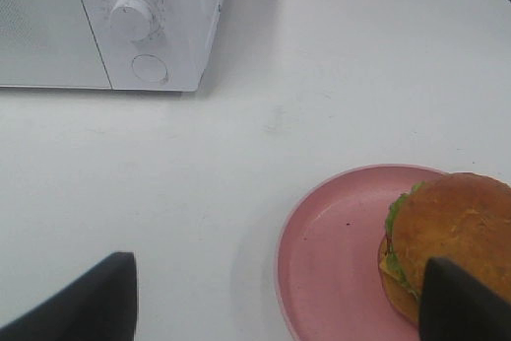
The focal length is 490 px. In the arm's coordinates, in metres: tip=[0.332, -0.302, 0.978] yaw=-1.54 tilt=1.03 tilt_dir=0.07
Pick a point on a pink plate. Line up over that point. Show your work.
Pink plate: pixel (328, 269)
Spot straight below the gripper: below the picture
Offset right in the picture ≈ 0.029 m
Offset up in the picture ≈ 0.124 m
Picture right, in the arm's axes = (cos(yaw), sin(yaw)) = (cos(-1.54), sin(-1.54)) = (0.031, -1.000)
Picture up, in the arm's axes = (-sin(yaw), cos(yaw)) = (1.000, 0.031)
Move = offset right * picture right + offset up * picture up = 0.029 * (0.031, -1.000) + 0.124 * (1.000, 0.031) = (0.125, -0.025) m
New position = tip + move = (0.332, -0.302) + (0.125, -0.025) = (0.457, -0.327) m
Length of the move = sqrt(0.125^2 + (-0.025)^2) = 0.127 m
Lined up before the move (within 0.02 m)? 0.127 >= 0.02, so no
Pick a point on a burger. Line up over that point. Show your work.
Burger: pixel (471, 239)
Spot straight below the gripper: below the picture
Offset right in the picture ≈ 0.107 m
Offset up in the picture ≈ 0.093 m
Picture right, in the arm's axes = (cos(yaw), sin(yaw)) = (cos(-1.54), sin(-1.54)) = (0.031, -1.000)
Picture up, in the arm's axes = (-sin(yaw), cos(yaw)) = (1.000, 0.031)
Move = offset right * picture right + offset up * picture up = 0.107 * (0.031, -1.000) + 0.093 * (1.000, 0.031) = (0.096, -0.104) m
New position = tip + move = (0.332, -0.302) + (0.096, -0.104) = (0.428, -0.406) m
Length of the move = sqrt(0.096^2 + (-0.104)^2) = 0.142 m
Lined up before the move (within 0.02 m)? 0.142 >= 0.02, so no
